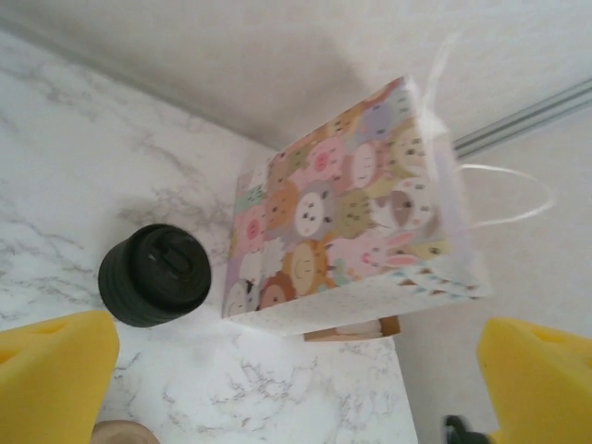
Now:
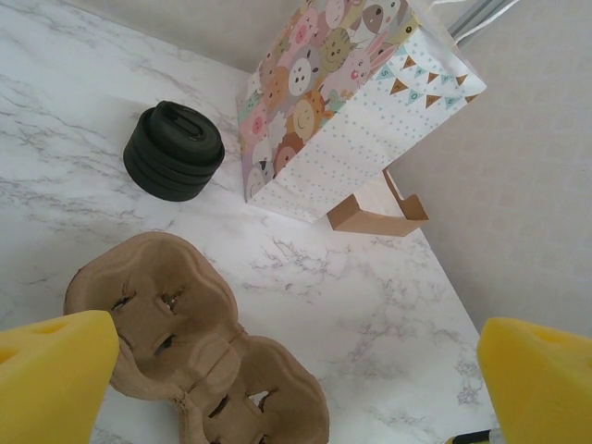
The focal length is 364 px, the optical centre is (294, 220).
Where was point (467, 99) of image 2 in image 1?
[471, 297]
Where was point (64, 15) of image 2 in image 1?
[69, 78]
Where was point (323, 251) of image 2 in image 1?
[289, 369]
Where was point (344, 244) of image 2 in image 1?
[312, 358]
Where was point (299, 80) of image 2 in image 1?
[308, 217]
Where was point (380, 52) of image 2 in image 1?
[399, 252]
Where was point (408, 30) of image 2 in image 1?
[434, 251]
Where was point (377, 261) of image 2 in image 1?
[341, 374]
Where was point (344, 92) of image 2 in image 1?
[351, 271]
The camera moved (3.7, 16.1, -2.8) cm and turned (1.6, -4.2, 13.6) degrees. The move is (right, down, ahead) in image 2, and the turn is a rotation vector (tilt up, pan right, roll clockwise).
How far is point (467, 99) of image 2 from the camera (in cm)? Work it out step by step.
In image 1: (471, 297)
Lens distortion: small
Corrected for the turn = (471, 297) rotated by (-1.6, 4.2, -13.6) degrees = (521, 262)
Disparity in y = 262 − 99 = 163 px
Pixels from centre = 262 − 220 = 42 px
Depth = (focal length × move down − pixels from centre × move ahead) ÷ disparity = (364 × 16.1 − 42 × (-2.8)) ÷ 163 = (5860.4 − (-117.6)) ÷ 163 = 5978 ÷ 163 = 36.7 cm
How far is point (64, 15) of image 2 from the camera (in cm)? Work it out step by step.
In image 1: (69, 78)
Lens distortion: small
Corrected for the turn = (69, 78) rotated by (-1.6, 4.2, -13.6) degrees = (82, 146)
Disparity in y = 146 − 15 = 131 px
Pixels from centre = 146 − 220 = -74 px
Depth = (focal length × move down − pixels from centre × move ahead) ÷ disparity = (364 × 16.1 − (-74) × (-2.8)) ÷ 131 = (5860.4 − 207.2) ÷ 131 = 5653.2 ÷ 131 = 43.2 cm
